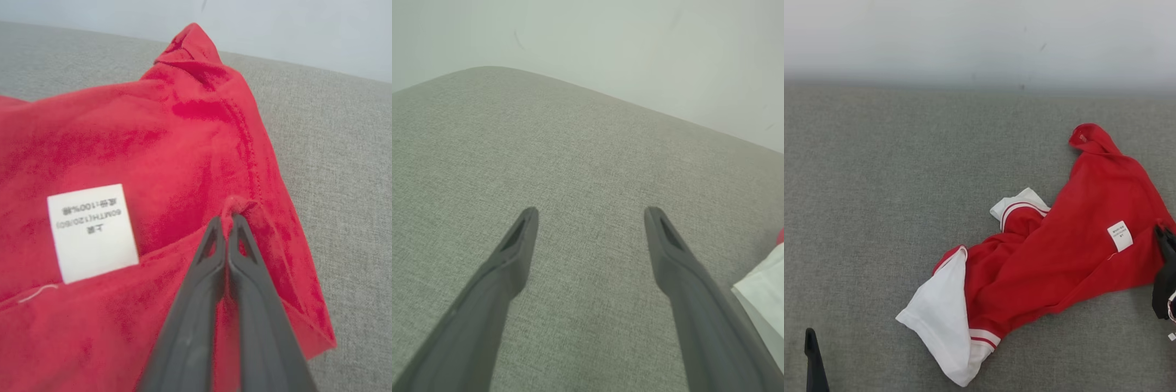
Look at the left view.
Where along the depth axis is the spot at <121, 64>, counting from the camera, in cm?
26.5

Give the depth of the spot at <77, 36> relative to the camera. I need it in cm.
31.8

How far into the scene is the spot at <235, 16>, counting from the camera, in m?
0.389

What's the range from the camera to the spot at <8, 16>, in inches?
19.7

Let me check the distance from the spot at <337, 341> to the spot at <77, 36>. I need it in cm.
37.1

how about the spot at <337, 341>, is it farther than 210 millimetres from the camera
no

